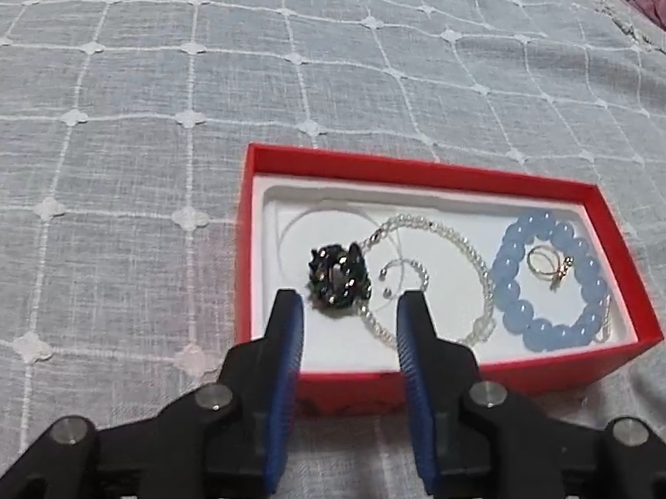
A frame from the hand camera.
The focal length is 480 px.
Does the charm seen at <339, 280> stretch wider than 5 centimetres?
no
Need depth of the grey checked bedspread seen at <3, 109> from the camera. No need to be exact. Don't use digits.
twenty-three centimetres
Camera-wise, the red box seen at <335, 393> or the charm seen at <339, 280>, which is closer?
the red box
